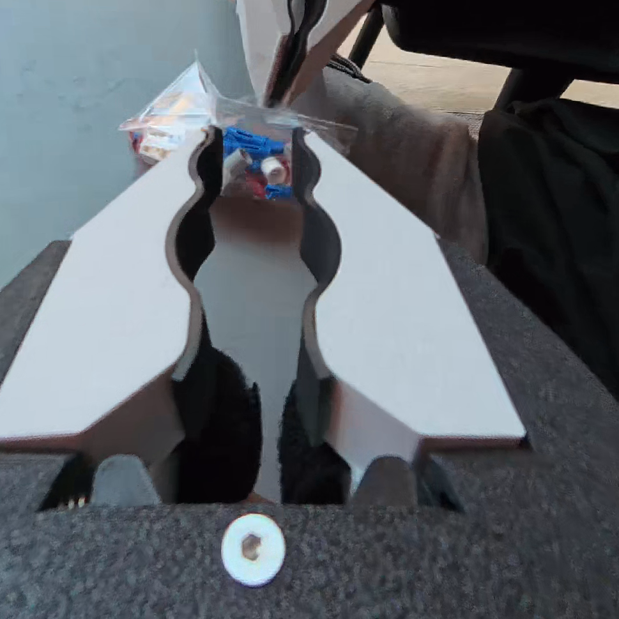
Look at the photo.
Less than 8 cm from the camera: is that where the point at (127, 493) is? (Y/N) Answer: Y
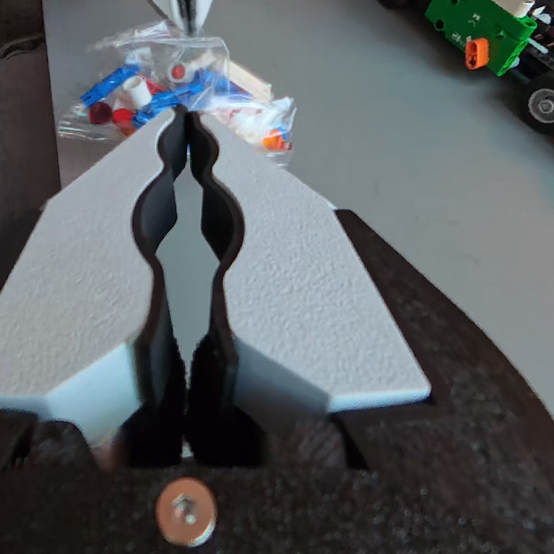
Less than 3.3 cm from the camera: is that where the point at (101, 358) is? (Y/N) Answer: N
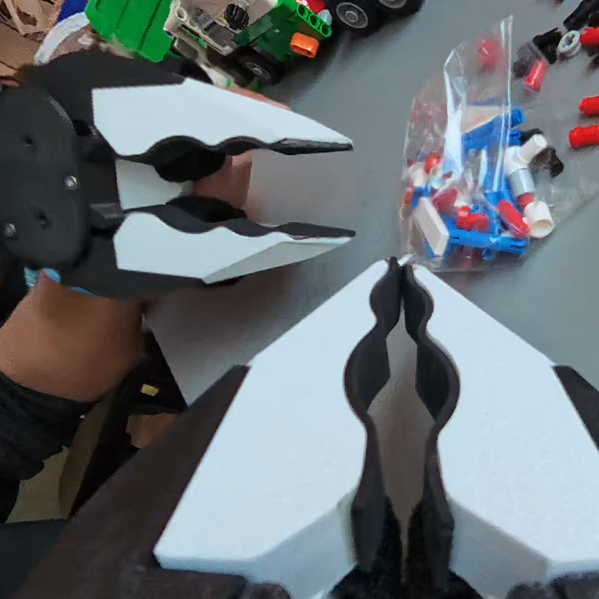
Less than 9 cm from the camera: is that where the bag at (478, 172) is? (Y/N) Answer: N
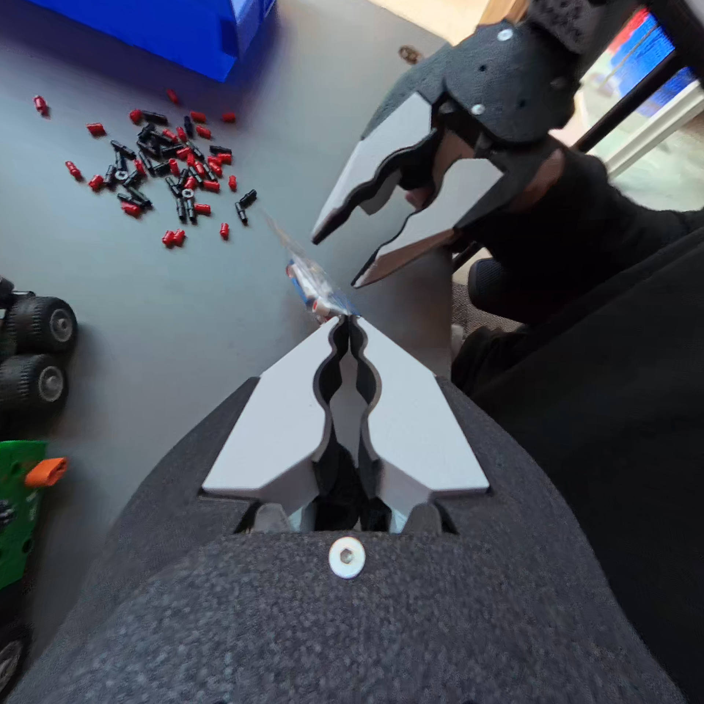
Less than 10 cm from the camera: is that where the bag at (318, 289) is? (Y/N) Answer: N
